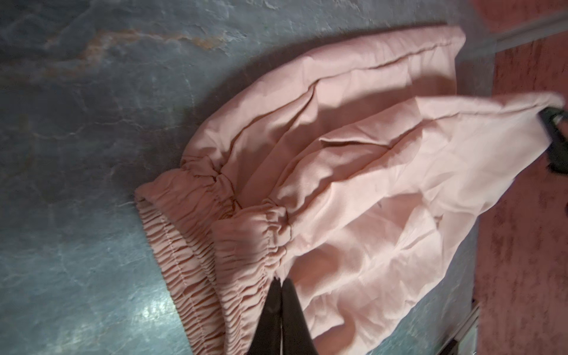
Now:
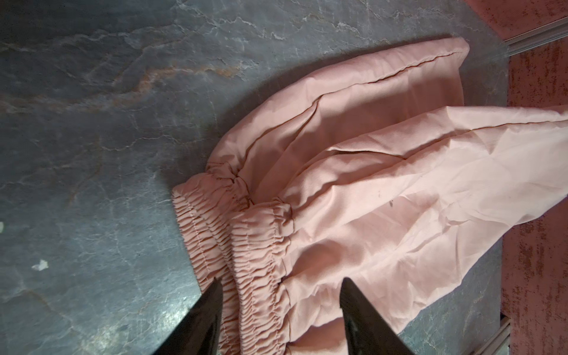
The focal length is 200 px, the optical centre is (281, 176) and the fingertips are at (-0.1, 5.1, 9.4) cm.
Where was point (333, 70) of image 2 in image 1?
[333, 50]
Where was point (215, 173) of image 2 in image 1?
[192, 169]
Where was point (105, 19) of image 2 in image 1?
out of view
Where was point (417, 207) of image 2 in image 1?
[404, 203]
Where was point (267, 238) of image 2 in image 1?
[260, 250]
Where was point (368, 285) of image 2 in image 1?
[363, 287]
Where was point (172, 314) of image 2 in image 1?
[140, 338]
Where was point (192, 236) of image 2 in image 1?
[164, 246]
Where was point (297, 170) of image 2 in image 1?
[287, 165]
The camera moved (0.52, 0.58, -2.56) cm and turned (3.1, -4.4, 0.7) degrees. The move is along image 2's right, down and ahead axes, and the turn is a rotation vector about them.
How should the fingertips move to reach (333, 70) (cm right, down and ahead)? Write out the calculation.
In image 1: (333, 50)
Lens distortion: small
Corrected for the turn = (333, 50) rotated by (-3.1, 4.4, -0.7) degrees = (346, 61)
Shift in x = 346 - 333 = 13 px
Pixels from centre = 346 - 281 = 65 px
Depth = (focal length * move right - pixels from centre * move ahead) / shift = (200 * 0.52 - 65 * (-2.56)) / 13 = (104 - (-166.4)) / 13 = 270.4 / 13 = 20.8 cm
Right of the camera: about 5.4 cm
Down from the camera: about -10.3 cm
Offset = (right, down, depth) - fingertips = (5.4, -10.3, 20.8) - (-0.1, 5.1, 9.4) = (5.5, -15.4, 11.4) cm
Would the fingertips close on that exact spot? no
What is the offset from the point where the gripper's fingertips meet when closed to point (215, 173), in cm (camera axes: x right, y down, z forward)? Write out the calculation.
In image 1: (192, 169)
Lens distortion: small
Corrected for the turn = (192, 169) rotated by (-3.1, 4.4, -0.7) degrees = (210, 181)
Shift in y = 181 - 173 = 8 px, too small to triangulate
Estimated depth: about 15.7 cm
Right of the camera = (x - centre x) * depth / focal length = (215 - 281) * 15.7 / 200 = -5.2 cm
Down from the camera = (y - centre y) * depth / focal length = (173 - 176) * 15.7 / 200 = -0.2 cm
Offset = (right, down, depth) - fingertips = (-5.2, -0.2, 15.7) - (-0.1, 5.1, 9.4) = (-5.1, -5.3, 6.3) cm
Would the fingertips close on that exact spot? no
